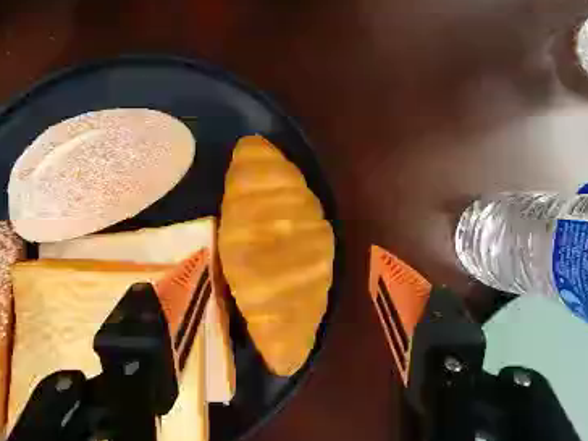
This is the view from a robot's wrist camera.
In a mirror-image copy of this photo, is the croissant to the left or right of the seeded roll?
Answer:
left
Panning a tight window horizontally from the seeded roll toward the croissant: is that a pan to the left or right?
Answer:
right
